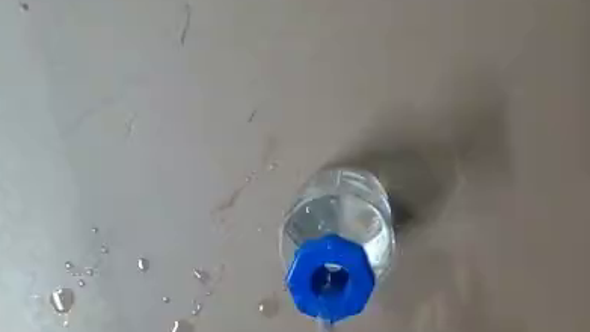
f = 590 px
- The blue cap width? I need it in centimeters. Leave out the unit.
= 3.4
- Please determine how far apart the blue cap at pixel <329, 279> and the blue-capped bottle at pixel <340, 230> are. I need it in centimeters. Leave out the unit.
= 2.4
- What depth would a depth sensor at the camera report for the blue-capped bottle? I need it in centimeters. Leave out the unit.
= 25.2
